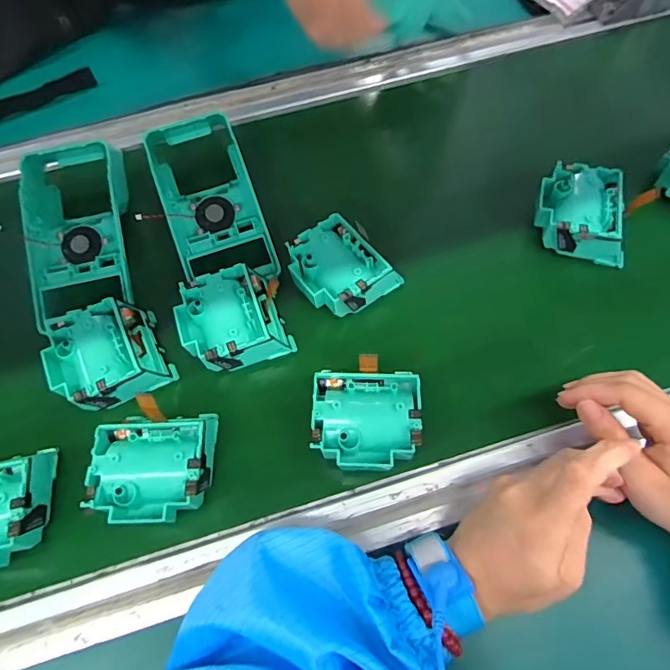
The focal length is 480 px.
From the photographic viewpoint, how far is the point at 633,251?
413mm

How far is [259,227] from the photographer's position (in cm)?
42.9

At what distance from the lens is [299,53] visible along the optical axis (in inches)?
23.83

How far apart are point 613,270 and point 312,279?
0.257 meters

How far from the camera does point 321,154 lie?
18.85 inches

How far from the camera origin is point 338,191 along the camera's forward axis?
471 mm

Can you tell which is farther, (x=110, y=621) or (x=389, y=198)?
(x=389, y=198)

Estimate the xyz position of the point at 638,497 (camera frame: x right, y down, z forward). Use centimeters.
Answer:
(17.9, 9.6, 28.4)

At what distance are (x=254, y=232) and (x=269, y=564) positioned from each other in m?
0.274

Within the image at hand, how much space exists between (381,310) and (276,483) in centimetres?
17.0

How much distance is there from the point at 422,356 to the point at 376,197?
0.168 meters

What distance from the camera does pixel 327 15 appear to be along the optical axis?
420 millimetres

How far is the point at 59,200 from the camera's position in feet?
1.536

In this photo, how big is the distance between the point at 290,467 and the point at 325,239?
18.3 centimetres

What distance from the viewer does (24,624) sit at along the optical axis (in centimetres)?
31.3

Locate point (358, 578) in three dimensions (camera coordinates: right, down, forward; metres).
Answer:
(0.013, 0.131, 0.260)

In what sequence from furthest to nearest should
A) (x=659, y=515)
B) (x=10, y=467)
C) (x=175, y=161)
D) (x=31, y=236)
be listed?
1. (x=175, y=161)
2. (x=31, y=236)
3. (x=10, y=467)
4. (x=659, y=515)

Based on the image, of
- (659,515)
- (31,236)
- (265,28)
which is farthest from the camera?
(265,28)

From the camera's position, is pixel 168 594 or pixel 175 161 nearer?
pixel 168 594

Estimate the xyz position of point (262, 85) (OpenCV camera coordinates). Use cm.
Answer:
(-8.2, -28.2, 54.4)

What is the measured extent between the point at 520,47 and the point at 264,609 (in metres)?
0.615

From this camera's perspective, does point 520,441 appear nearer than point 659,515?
No

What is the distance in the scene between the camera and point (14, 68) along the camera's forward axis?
1.881ft
